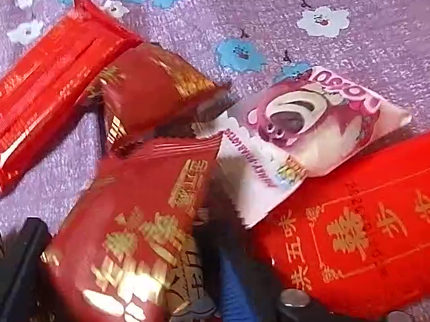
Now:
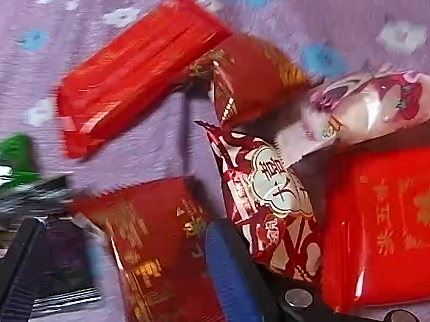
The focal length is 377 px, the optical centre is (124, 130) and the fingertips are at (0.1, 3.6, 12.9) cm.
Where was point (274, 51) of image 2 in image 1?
[173, 58]
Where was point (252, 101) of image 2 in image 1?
[145, 119]
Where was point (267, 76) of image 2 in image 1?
[162, 89]
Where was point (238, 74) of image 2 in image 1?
[128, 91]
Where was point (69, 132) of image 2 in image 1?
out of view
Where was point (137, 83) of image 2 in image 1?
[46, 106]
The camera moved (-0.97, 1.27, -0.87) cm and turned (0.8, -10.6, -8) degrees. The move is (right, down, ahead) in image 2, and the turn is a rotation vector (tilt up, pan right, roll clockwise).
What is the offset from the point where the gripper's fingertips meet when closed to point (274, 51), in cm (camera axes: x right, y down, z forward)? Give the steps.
Same point in image 1: (173, 58)
Lens distortion: too large to triangulate
Depth by eye: about 14.7 cm
Right of the camera: about 6.3 cm
Down from the camera: about -3.3 cm
From the fingertips = (right, down, depth) - fingertips = (6.3, -3.3, 14.7) - (0.1, 3.6, 12.9) = (6.2, -6.9, 1.8) cm
Would the fingertips close on that exact spot? no
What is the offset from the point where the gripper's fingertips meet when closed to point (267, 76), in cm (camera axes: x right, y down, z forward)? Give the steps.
Same point in image 1: (162, 89)
Lens distortion: too large to triangulate
Depth by eye: about 13.8 cm
Right of the camera: about 5.6 cm
Down from the camera: about -2.1 cm
From the fingertips = (right, down, depth) - fingertips = (5.6, -2.1, 13.8) - (0.1, 3.6, 12.9) = (5.5, -5.7, 0.9) cm
Would the fingertips close on that exact spot? no
